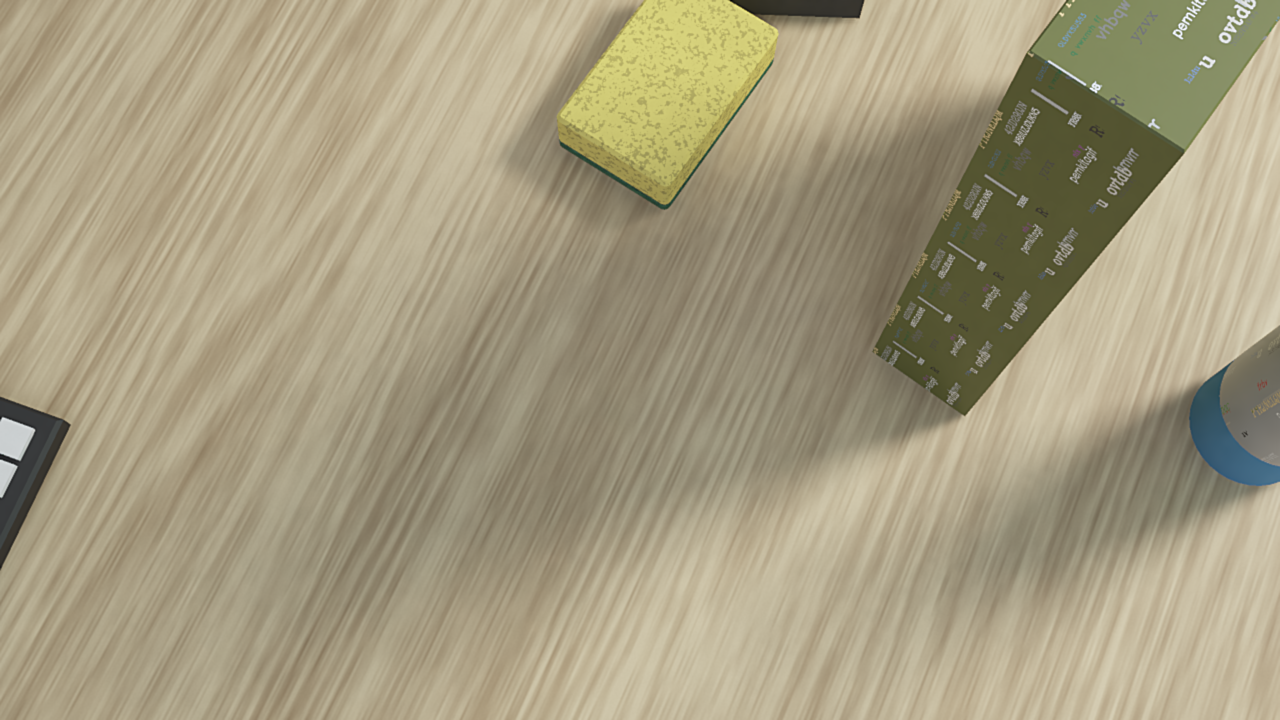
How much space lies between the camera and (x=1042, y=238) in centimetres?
53.3

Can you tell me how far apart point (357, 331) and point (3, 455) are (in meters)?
0.176

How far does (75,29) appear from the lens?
788 millimetres

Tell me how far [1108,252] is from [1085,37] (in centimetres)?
32.6

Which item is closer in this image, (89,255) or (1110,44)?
(1110,44)

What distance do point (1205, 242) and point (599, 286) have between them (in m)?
0.309

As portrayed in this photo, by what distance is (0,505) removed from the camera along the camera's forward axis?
0.699 metres

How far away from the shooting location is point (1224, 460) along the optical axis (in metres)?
0.706

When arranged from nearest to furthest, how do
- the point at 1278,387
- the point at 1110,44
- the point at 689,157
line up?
the point at 1110,44
the point at 1278,387
the point at 689,157

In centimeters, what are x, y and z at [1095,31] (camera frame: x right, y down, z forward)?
(13.7, -9.9, 44.8)

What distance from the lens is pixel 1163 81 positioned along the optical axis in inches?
17.45

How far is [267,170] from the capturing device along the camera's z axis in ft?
2.510

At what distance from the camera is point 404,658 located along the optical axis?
693mm

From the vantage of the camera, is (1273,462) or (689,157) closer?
(1273,462)

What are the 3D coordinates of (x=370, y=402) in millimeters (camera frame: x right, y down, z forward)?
(-132, 21, 729)

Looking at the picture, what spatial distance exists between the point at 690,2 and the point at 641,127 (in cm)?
7.4

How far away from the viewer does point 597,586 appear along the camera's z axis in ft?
2.308

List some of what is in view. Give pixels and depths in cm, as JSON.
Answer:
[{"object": "box", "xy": [1063, 176], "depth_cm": 49.0}]
